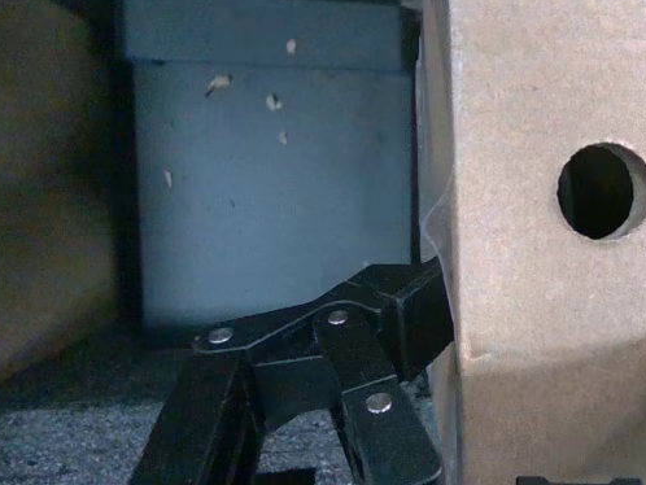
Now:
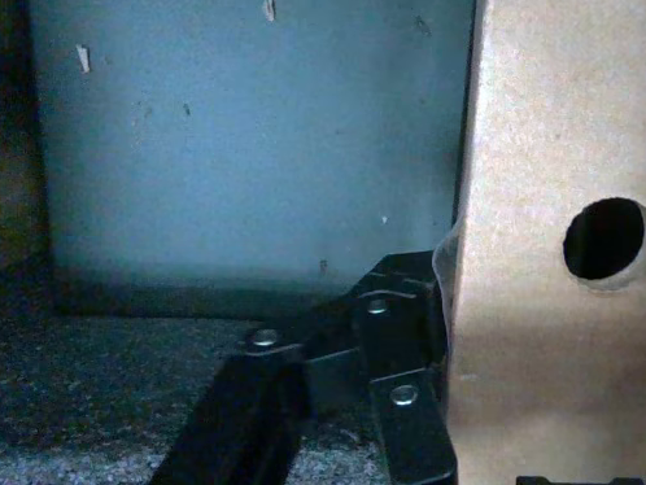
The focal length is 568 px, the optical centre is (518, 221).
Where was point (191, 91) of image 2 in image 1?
[236, 192]
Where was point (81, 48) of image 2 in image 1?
[167, 172]
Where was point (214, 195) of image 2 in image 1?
[252, 258]
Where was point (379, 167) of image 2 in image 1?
[361, 230]
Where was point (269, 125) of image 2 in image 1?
[287, 208]
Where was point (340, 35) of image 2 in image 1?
[329, 147]
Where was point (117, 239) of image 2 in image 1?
[188, 295]
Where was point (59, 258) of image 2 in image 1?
[149, 312]
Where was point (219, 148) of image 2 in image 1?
[255, 227]
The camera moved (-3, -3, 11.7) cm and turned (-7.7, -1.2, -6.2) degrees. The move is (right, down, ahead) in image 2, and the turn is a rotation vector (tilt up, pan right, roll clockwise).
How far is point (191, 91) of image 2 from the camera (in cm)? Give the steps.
In image 1: (236, 192)
Lens distortion: small
Corrected for the turn = (236, 192) rotated by (7.7, 1.2, 6.2) degrees = (254, 85)
Disparity in x = 254 - 191 = 63 px
Pixels from centre = 254 - 518 = -264 px
Depth = (focal length · move right - pixels from centre · move ahead) / disparity = (568 · (-3) - (-264) · 11.7) / 63 = (-1704 - (-3088.8)) / 63 = 1384.8 / 63 = 22.0 cm
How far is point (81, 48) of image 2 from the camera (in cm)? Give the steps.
In image 1: (167, 172)
Lens distortion: too large to triangulate
Depth by eye ≈ 20.3 cm
